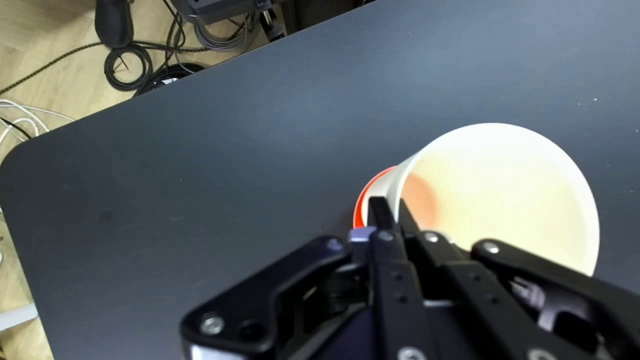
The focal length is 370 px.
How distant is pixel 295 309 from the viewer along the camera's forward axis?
103 mm

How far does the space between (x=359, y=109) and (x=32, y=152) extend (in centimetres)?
39.1

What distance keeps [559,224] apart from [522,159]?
0.04m

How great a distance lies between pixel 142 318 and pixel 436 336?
42.9 centimetres

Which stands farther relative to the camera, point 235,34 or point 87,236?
point 235,34

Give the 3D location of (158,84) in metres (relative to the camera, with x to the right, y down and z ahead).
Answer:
(-0.522, -0.314, 1.179)

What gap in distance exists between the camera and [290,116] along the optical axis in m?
0.44

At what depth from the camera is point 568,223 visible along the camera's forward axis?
0.18 meters

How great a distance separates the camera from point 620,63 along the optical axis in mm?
438

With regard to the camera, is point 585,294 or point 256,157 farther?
point 256,157

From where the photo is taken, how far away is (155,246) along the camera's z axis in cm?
42.8

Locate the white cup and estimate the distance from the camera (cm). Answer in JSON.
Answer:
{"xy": [500, 190], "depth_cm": 20.8}

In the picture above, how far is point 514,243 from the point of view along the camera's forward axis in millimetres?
204

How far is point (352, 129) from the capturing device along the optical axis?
435mm

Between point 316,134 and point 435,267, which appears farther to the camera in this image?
point 316,134

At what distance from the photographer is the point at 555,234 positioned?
0.18m

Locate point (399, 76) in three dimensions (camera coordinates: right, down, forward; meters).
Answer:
(0.094, -0.126, 0.438)

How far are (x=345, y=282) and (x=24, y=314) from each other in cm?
139.8
